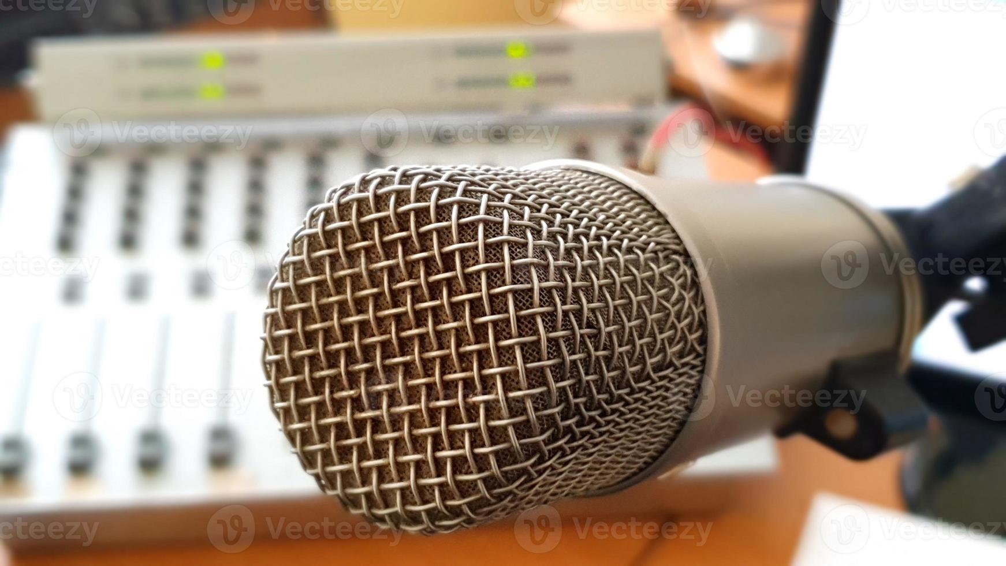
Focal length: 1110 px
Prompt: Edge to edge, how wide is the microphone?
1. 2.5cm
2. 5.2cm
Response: 2

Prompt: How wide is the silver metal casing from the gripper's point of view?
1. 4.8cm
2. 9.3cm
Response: 1

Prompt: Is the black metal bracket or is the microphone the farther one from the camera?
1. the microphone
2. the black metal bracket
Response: 2

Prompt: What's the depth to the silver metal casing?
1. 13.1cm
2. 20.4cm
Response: 2

